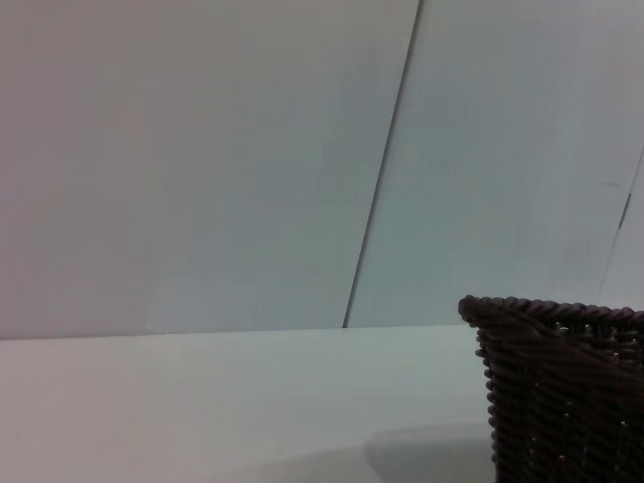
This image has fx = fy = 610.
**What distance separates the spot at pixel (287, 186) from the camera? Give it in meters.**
0.54m

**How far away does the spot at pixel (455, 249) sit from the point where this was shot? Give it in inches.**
26in

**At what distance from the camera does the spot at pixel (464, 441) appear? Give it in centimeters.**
49cm

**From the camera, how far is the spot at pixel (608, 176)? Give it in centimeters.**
70cm

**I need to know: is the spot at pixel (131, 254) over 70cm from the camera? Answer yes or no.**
No

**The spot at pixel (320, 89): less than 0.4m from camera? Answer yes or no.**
No

